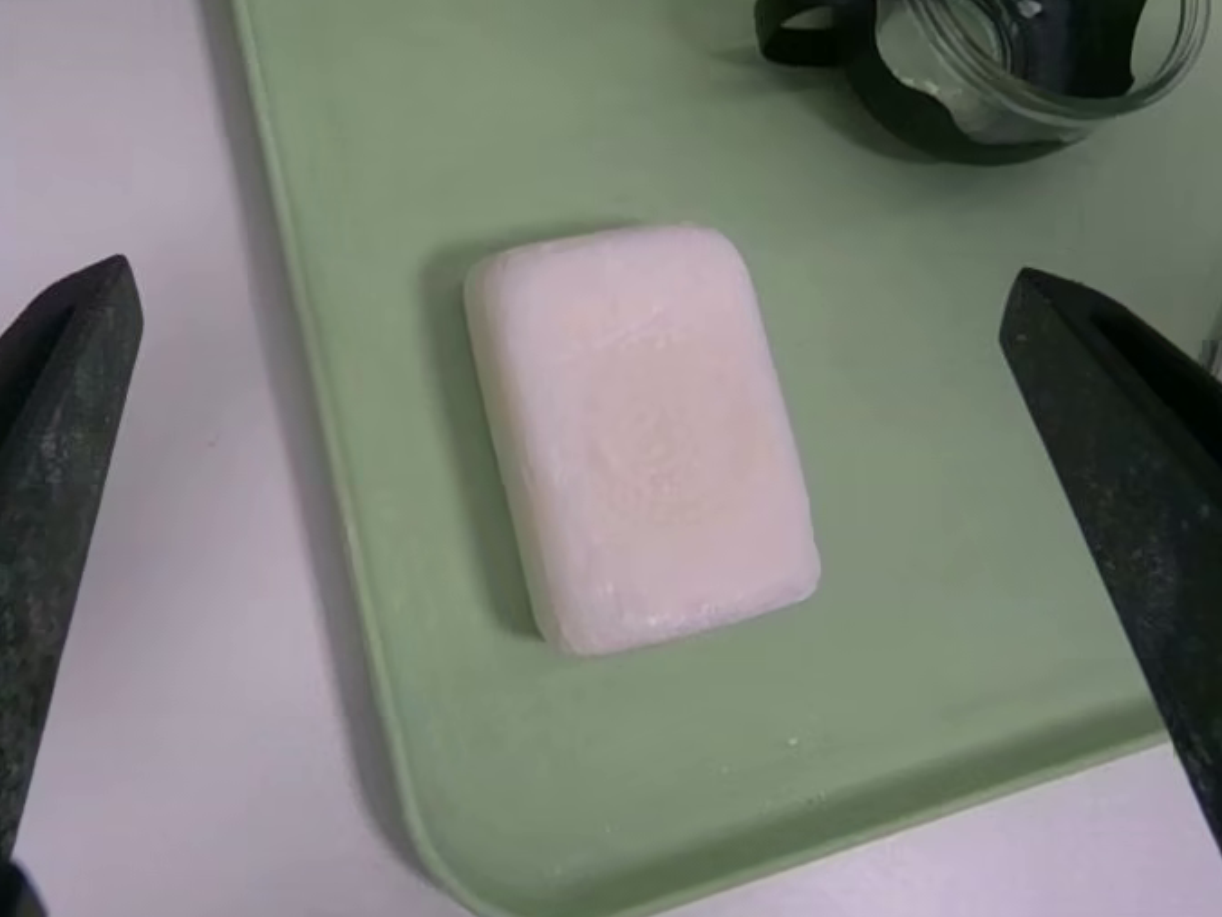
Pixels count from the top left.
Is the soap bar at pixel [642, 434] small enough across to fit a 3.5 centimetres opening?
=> No.
